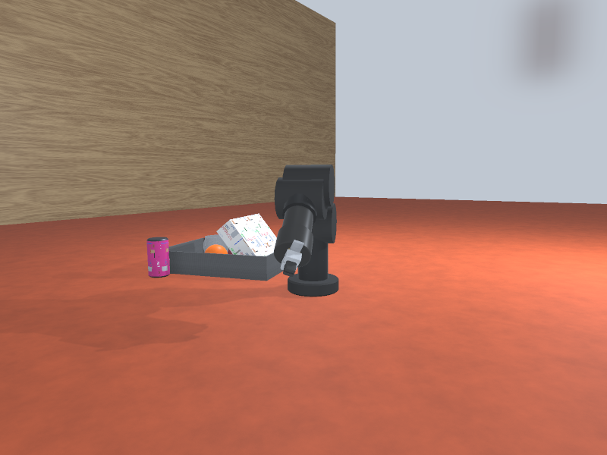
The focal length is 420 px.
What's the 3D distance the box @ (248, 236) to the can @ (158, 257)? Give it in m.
about 0.29 metres
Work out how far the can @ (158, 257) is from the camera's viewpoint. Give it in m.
about 1.32 metres
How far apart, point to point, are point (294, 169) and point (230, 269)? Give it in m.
about 0.43 metres
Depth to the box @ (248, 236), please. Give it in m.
about 1.36 metres
